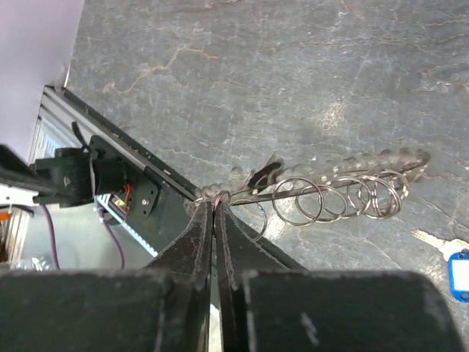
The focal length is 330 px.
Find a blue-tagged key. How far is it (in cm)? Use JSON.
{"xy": [461, 264], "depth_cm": 31.2}
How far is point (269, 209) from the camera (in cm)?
43.1
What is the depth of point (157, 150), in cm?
53.9
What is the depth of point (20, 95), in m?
0.708
